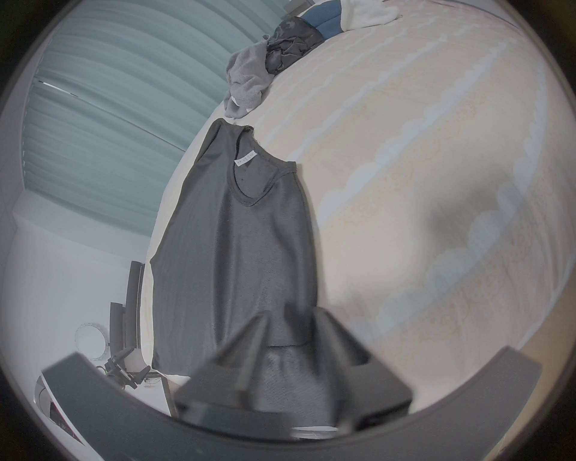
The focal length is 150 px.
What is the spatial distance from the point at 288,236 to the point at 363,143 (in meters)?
0.092

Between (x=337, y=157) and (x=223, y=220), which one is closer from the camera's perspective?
(x=337, y=157)

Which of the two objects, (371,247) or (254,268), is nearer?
(371,247)

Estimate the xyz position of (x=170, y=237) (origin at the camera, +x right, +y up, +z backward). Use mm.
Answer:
(-329, -20, -374)

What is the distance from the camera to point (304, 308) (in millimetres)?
89

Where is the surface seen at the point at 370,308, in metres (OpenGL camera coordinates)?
(0.044, -0.041, -0.072)

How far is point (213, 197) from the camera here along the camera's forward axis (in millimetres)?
243

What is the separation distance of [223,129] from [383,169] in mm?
343

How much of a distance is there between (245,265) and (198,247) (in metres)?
0.133

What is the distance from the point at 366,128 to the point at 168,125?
1756 millimetres

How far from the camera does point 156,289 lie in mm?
371

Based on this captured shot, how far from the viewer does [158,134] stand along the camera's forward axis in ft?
3.505

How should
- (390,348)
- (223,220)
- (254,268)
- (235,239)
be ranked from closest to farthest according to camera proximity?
(390,348)
(254,268)
(235,239)
(223,220)

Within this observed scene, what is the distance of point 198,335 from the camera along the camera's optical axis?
15.2cm

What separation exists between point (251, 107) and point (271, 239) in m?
0.320

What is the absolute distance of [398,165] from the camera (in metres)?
0.081

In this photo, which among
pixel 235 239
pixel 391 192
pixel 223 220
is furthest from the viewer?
pixel 223 220

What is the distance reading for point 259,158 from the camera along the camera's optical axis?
0.185m

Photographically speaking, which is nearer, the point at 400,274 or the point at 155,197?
the point at 400,274

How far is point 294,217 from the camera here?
117 millimetres

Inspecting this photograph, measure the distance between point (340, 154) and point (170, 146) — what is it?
5.960 feet

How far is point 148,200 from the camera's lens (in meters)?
1.561

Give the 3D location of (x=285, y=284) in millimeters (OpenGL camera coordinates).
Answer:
(-1, -36, -100)
